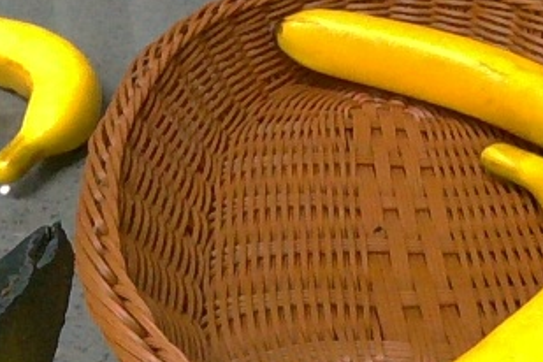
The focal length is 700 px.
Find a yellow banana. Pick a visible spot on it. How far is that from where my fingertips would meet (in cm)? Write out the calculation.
Where the fingertips would meet: pixel (331, 237), depth ≈ 10.0 cm
Yellow banana: pixel (470, 76), depth ≈ 37.1 cm
Forward = object depth − fingertip depth = 37.1 − 10.0 = 27.1 cm
Right of the fingertips ≈ 9.5 cm
Down from the fingertips ≈ -2.5 cm
Straight-line distance = √(forward² + right² + down²) = √(27.1² + 9.5² + (-2.5)²) = 28.8 cm
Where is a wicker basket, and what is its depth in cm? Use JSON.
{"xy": [297, 238], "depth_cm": 31.5}
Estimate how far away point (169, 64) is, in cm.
35.2
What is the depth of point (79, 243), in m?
0.241
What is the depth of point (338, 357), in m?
0.259
